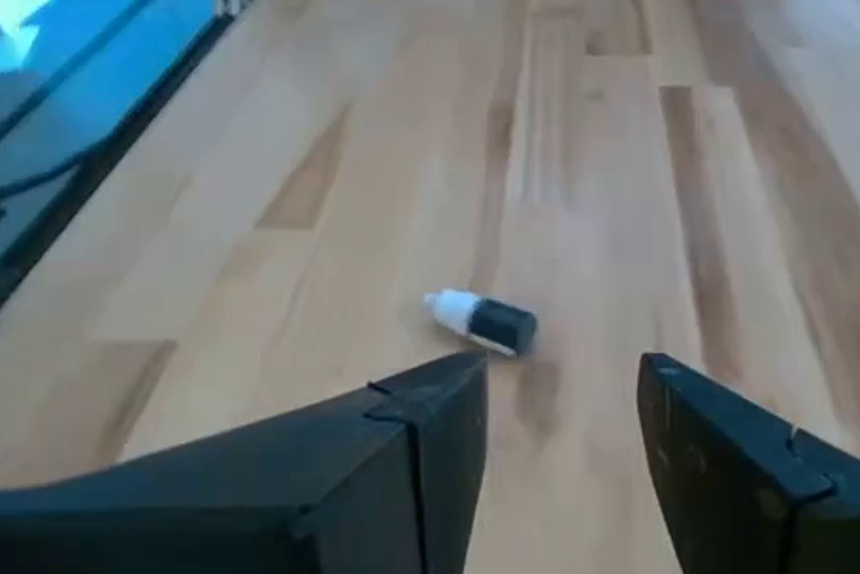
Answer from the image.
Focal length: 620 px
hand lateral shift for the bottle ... left: 0.9 inches
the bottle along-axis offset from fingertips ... 4.8 inches
